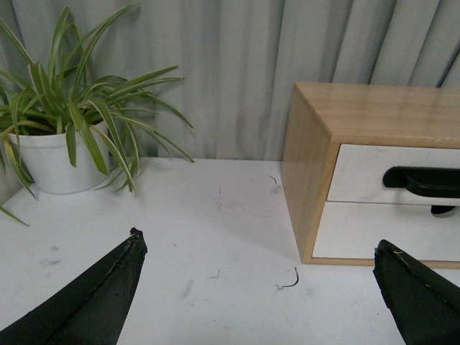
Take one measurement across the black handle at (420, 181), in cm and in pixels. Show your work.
True size ≈ 3.3 cm
Edge pixels: (420, 195), (422, 167)
Size in pixels = √((422 − 420)² + (195 − 167)²) = 28 px
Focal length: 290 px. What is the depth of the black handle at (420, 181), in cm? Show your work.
Depth = focal length × true size ÷ size in pixels = 290 × 3.3 ÷ 28 = 34.2 cm
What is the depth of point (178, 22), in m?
0.527
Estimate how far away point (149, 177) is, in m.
0.629
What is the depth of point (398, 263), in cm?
8.6
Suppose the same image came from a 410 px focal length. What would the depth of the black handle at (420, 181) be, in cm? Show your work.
Depth = focal length × true size ÷ size in pixels = 410 × 3.3 ÷ 28 = 48.3 cm
